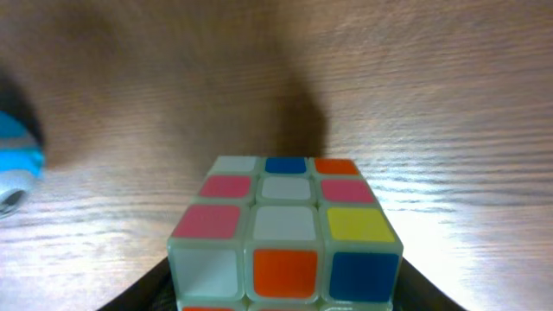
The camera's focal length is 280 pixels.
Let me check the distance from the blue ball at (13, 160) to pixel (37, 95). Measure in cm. 3.8 cm or so.
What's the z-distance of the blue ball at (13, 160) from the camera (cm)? About 12.0 cm.
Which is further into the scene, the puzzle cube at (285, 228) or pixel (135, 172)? That's pixel (135, 172).
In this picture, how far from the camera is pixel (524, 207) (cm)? Depth: 13.7 cm.
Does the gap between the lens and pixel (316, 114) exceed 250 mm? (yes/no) no
